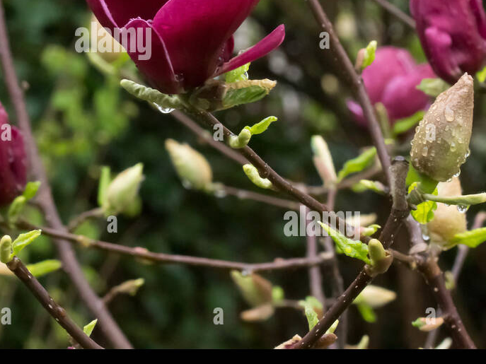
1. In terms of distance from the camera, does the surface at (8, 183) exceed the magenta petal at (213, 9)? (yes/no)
Yes
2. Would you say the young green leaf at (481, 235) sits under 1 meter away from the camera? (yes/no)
Yes
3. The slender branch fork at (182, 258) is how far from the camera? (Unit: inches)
28.4
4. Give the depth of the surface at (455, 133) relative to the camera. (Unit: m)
0.501
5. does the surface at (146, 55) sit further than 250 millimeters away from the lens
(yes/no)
Yes
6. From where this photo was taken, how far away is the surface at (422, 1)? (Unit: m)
0.701
